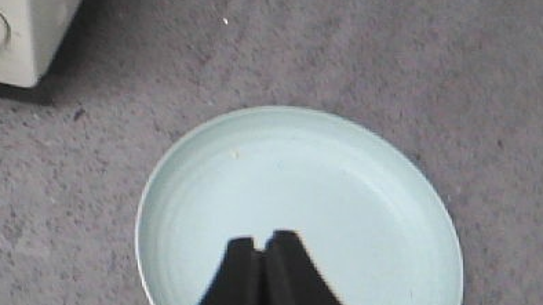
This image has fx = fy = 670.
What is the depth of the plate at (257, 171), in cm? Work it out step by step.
Physical size ≈ 20.1 cm
Opposite edges: (141, 205), (461, 260)
Size in the image = √((461 - 141)² + (260 - 205)²) = 325 px
Depth = focal length · physical size / size in the image = 670 · 20.1 / 325 = 41.4 cm
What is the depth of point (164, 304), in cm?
38.0
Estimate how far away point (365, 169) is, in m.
0.471
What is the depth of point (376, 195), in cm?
46.3
